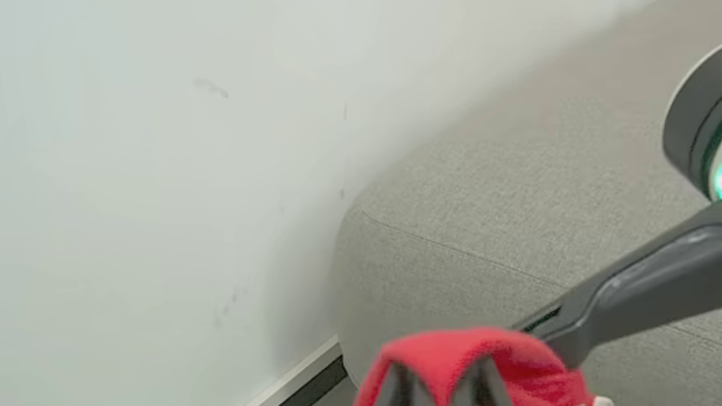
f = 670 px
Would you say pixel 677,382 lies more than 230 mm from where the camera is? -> yep
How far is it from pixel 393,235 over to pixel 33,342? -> About 337 mm, straight-line.
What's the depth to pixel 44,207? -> About 579 mm from the camera.
